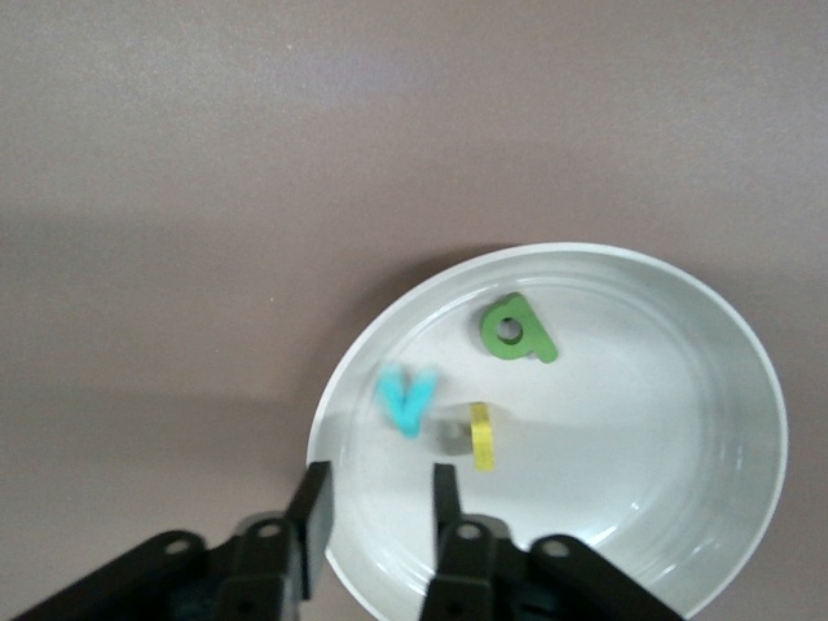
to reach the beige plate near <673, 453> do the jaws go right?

Yes.

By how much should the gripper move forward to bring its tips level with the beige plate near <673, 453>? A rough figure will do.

Around 2 in.

